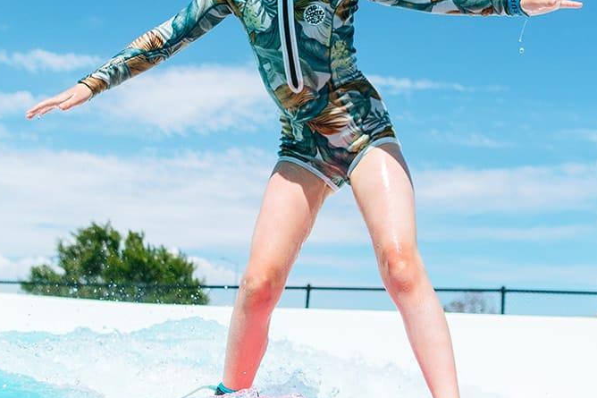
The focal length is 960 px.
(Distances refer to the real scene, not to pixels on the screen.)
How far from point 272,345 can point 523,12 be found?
4.46m

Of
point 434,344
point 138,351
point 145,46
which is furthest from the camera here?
point 138,351

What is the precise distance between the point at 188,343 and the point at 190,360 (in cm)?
50

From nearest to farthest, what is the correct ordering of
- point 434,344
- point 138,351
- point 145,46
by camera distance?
point 434,344 → point 145,46 → point 138,351

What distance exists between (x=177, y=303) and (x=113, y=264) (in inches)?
882

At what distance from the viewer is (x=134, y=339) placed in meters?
6.77

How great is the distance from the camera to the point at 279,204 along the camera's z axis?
3268 millimetres

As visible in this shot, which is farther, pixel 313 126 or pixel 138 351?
pixel 138 351

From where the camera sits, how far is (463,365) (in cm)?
865

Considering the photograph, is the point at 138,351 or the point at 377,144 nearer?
the point at 377,144

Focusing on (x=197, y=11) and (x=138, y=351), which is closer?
(x=197, y=11)

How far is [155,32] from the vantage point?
3477mm

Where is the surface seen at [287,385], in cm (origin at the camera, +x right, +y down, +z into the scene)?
(-5, 83, 439)

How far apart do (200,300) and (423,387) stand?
482cm

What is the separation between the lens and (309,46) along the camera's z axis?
3.22 metres

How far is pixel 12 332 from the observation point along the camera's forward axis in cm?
862

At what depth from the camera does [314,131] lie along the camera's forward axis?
3.29m

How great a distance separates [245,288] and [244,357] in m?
0.26

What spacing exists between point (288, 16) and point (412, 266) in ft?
3.08

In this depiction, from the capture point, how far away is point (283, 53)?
325 centimetres

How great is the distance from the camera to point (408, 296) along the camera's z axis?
9.76 ft

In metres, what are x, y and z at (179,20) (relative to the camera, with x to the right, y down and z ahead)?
(-0.43, -0.65, 3.46)

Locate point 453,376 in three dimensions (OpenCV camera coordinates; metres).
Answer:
(0.47, 0.53, 2.91)
